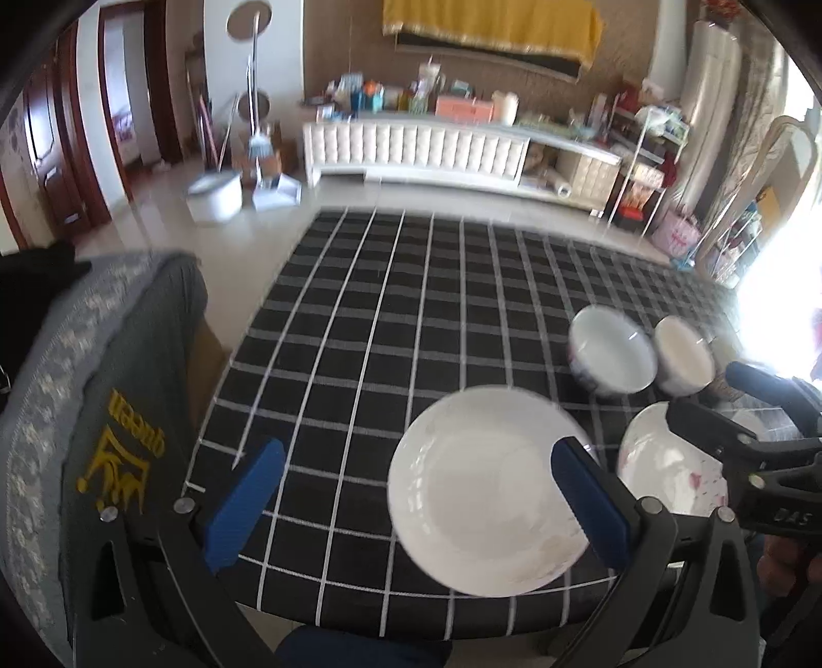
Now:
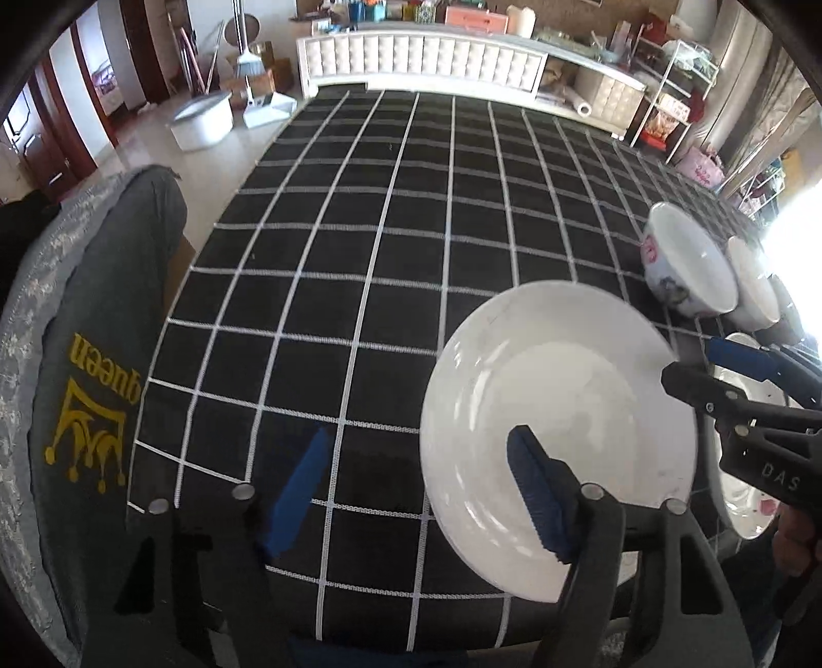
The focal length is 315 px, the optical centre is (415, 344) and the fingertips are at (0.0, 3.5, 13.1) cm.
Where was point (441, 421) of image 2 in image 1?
[400, 480]
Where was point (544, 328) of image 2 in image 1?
[474, 420]
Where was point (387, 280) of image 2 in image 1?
[372, 388]
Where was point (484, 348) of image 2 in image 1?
[431, 435]
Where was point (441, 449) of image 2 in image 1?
[401, 498]
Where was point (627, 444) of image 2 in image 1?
[536, 500]
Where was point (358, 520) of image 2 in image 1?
[350, 540]
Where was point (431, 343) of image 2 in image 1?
[401, 429]
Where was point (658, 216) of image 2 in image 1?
[580, 321]
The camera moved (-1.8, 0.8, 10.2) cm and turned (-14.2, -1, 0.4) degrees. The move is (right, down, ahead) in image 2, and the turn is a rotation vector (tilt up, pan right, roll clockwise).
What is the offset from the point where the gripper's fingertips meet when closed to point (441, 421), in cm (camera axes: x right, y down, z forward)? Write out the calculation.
Match in image 1: (400, 480)
Lens distortion: small
Corrected for the turn = (400, 480) rotated by (14.2, 1, -0.4) degrees = (407, 395)
Disparity in x = 407 - 441 = -34 px
Pixels from centre = 407 - 415 = -8 px
Depth = (focal length × move right - pixels from centre × move ahead) / disparity = (315 × (-1.8) - (-8) × 10.2) / (-34) = (-567 - (-81.6)) / (-34) = -485.4 / (-34) = 14.3 cm
Right of the camera = (x - centre x) × depth / focal length = (441 - 415) × 14.3 / 315 = 1.2 cm
Down from the camera = (y - centre y) × depth / focal length = (421 - 344) × 14.3 / 315 = 3.5 cm
From the fingertips = (right, down, depth) - fingertips = (1.2, 3.5, 14.3) - (0.0, 3.5, 13.1) = (1.2, 0.0, 1.2) cm
Would the fingertips close on that exact spot? maybe
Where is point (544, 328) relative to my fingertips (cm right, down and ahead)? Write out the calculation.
Match in image 1: (474, 420)
Lens distortion: small
Corrected for the turn = (474, 420) rotated by (14.2, 1, -0.4) degrees = (478, 340)
Disparity in x = 478 - 544 = -66 px
Pixels from centre = 478 - 415 = 63 px
Depth = (focal length × move right - pixels from centre × move ahead) / disparity = (315 × (-1.8) - 63 × 10.2) / (-66) = (-567 - 642.6) / (-66) = -1209.6 / (-66) = 18.3 cm
Right of the camera ≈ 8.0 cm
Down from the camera ≈ -1.0 cm
From the fingertips = (right, down, depth) - fingertips = (8.0, -1.0, 18.3) - (0.0, 3.5, 13.1) = (8.0, -4.5, 5.2) cm
Would the fingertips close on that exact spot? no
